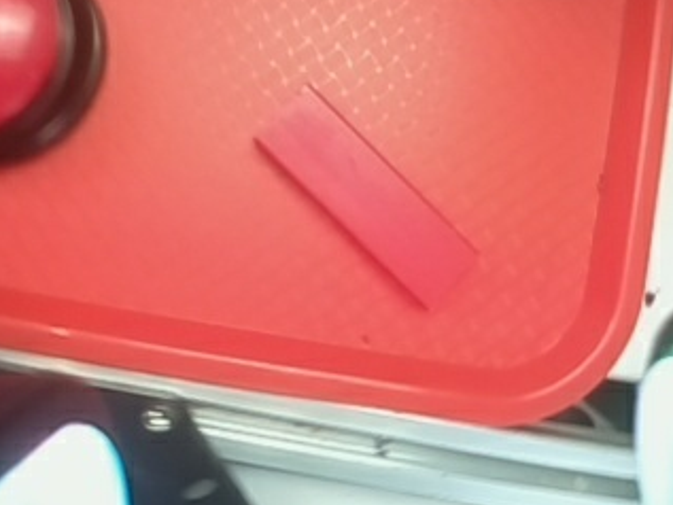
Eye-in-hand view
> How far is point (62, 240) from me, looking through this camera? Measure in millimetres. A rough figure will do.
278
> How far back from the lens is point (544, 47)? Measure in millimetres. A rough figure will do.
290
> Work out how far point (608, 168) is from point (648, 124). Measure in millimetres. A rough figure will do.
25
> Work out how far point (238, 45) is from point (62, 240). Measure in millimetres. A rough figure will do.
103
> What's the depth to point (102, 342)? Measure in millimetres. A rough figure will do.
266
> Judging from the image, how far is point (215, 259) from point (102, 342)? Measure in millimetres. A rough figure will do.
51
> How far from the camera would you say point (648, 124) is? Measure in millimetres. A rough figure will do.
283
